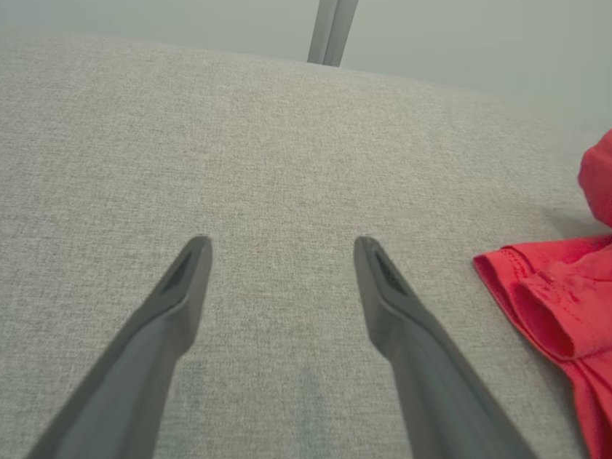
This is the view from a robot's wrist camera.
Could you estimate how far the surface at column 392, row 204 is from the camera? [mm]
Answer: 231mm
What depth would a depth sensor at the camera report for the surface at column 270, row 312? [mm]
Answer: 165mm
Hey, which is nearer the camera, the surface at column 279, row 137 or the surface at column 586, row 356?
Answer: the surface at column 586, row 356
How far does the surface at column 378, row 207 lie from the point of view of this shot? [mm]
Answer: 228mm
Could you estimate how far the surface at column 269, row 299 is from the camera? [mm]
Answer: 169mm
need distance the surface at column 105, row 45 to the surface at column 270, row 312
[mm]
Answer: 314mm
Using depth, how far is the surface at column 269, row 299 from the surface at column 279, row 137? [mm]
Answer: 133mm
